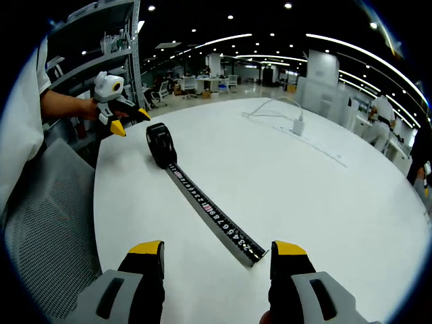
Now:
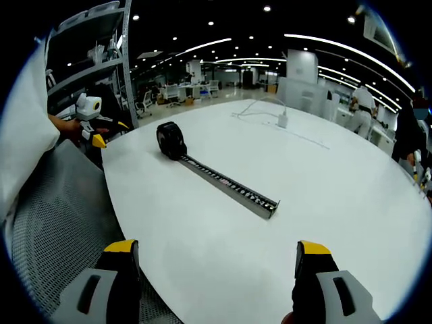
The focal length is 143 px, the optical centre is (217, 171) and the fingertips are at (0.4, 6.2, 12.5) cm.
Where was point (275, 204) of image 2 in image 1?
[263, 251]
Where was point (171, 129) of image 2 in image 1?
[159, 134]
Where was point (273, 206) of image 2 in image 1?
[259, 255]
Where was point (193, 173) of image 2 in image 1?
[176, 188]
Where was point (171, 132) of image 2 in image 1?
[158, 137]
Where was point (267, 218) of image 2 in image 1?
[249, 266]
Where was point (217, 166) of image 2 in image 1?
[207, 178]
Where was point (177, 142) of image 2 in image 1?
[165, 148]
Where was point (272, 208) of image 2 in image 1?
[257, 256]
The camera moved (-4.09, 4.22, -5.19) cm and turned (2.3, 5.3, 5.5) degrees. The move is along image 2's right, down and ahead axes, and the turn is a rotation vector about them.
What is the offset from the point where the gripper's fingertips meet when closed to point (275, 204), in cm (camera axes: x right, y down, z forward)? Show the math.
Same point in image 1: (263, 251)
Lens distortion: too large to triangulate
Depth ≈ 20.0 cm
Right of the camera ≈ 8.7 cm
Down from the camera ≈ 5.0 cm
From the fingertips = (right, down, depth) - fingertips = (8.7, 5.0, 20.0) - (0.4, 6.2, 12.5) = (8.3, -1.2, 7.5) cm
Would closing now pinch that exact spot? no
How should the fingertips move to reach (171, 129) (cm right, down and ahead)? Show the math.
Same point in image 1: (159, 134)
Lens distortion: small
Corrected for the turn = (159, 134) rotated by (-2.3, -5.3, -5.5) degrees = (140, 145)
Shift in x = 140 - 171 = -31 px
Pixels from centre = 140 - 217 = -77 px
Depth = (focal length × move right - pixels from centre × move ahead) / shift = (143 × (-4.09) - (-77) × (-5.19)) / (-31) = (-584.87 - 399.63) / (-31) = -984.5 / (-31) = 31.8 cm
Right of the camera ≈ -10.9 cm
Down from the camera ≈ -9.8 cm
From the fingertips = (right, down, depth) - fingertips = (-10.9, -9.8, 31.8) - (0.4, 6.2, 12.5) = (-11.3, -16.0, 19.3) cm
Would closing now pinch that exact spot? no
